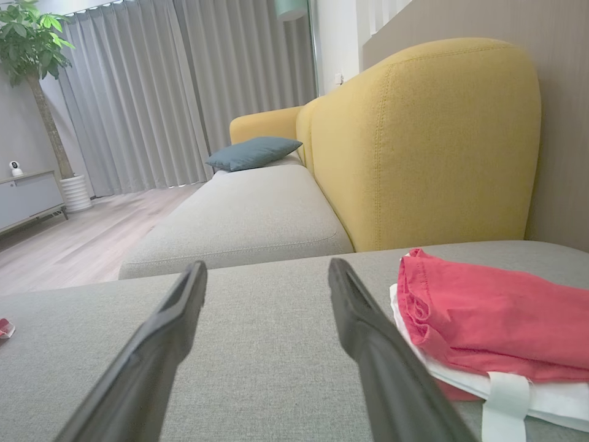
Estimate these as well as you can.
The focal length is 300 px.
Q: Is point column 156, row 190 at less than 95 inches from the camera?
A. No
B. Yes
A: A. No
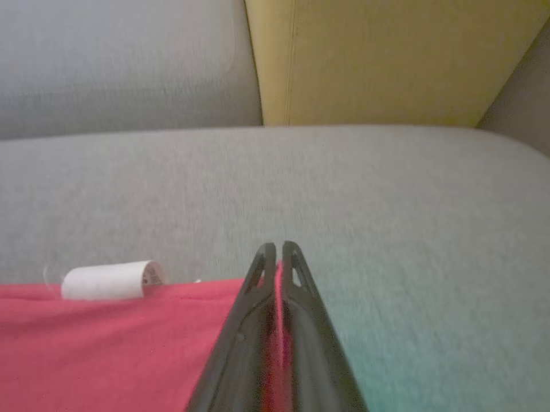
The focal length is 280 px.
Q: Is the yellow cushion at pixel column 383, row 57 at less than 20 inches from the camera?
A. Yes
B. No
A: A. Yes
